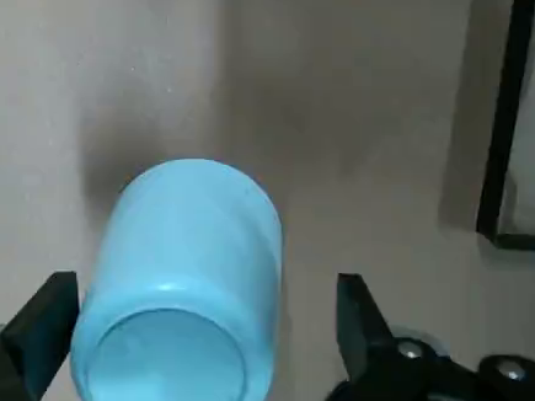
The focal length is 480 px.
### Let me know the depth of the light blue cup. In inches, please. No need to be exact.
5 inches

